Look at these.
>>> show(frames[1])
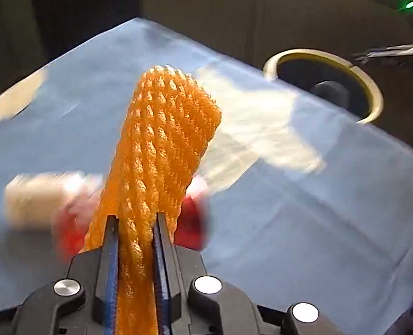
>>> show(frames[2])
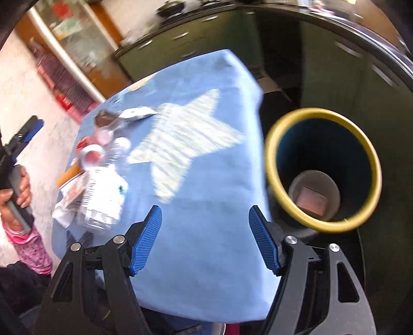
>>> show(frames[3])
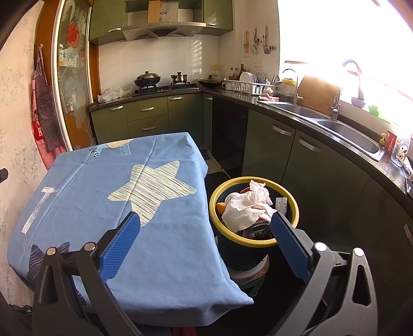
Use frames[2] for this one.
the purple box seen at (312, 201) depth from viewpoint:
30 cm
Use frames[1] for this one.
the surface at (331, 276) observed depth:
27 cm
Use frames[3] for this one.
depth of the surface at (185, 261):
21 cm
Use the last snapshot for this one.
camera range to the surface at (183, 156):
48 cm
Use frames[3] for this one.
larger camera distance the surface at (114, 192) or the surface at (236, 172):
the surface at (236, 172)
